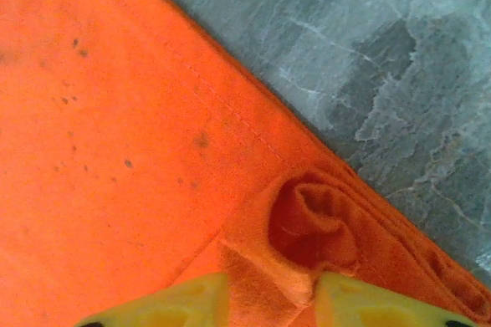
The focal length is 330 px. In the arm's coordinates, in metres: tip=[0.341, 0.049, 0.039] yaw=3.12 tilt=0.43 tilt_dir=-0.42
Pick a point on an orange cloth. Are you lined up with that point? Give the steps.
Orange cloth: at (156, 170)
Spot straight below the gripper: (273, 284)
Gap right in the picture ~ -0.057 m
Gap up in the picture ~ 0.023 m
Picture right, in the arm's axes = (cos(yaw), sin(yaw)) = (cos(3.12), sin(3.12)) = (-1.000, 0.022)
Picture up, in the arm's axes = (-sin(yaw), cos(yaw)) = (-0.022, -1.000)
Move = gap right * picture right + gap up * picture up = -0.057 * (-1.000, 0.022) + 0.023 * (-0.022, -1.000) = (0.056, -0.024) m
Target = tip + move = (0.341, 0.049) + (0.056, -0.024) = (0.397, 0.025) m
Length of the move = sqrt(0.056**2 + (-0.024)**2) = 0.061 m
Lined up (within 0.02 m)? 0.061 >= 0.02, so no
